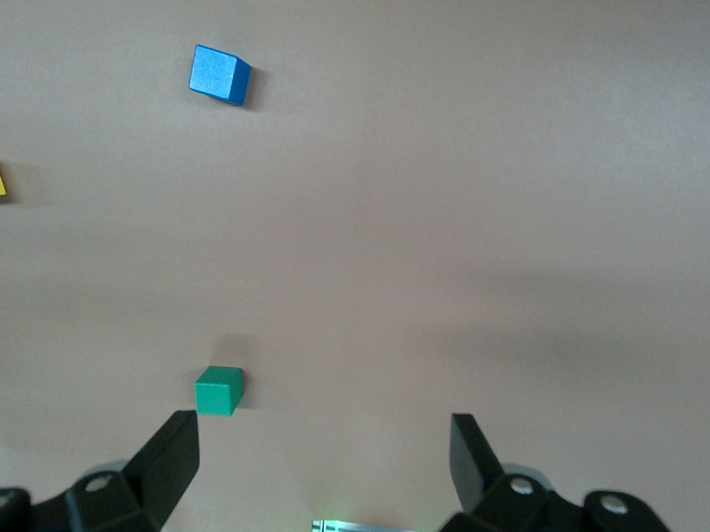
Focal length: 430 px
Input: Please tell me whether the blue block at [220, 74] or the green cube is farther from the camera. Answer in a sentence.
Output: That would be the green cube.
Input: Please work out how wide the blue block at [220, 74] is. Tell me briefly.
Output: About 62 mm across.
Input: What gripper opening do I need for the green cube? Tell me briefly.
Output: The green cube: about 63 mm.
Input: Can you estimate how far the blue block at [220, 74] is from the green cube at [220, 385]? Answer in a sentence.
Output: It's about 389 mm.
